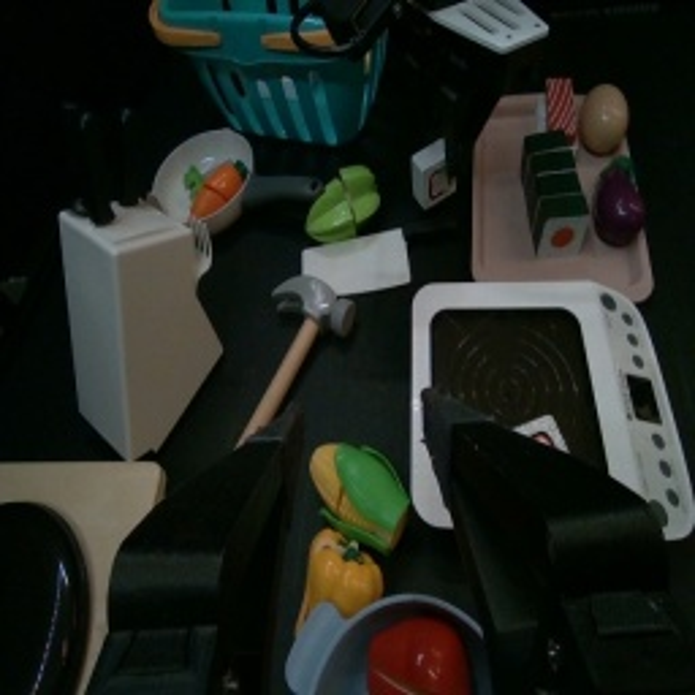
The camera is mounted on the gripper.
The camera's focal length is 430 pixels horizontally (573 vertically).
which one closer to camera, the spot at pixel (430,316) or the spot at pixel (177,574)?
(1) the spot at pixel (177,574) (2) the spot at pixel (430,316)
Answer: (1)
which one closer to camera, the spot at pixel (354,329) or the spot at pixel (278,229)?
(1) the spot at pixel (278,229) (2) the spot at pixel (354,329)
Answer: (2)
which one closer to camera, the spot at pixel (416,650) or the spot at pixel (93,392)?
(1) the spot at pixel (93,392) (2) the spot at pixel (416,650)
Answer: (2)
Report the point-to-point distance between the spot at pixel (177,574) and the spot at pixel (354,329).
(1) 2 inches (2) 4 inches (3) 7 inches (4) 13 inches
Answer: (4)
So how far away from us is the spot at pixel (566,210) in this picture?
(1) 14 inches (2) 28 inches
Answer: (1)
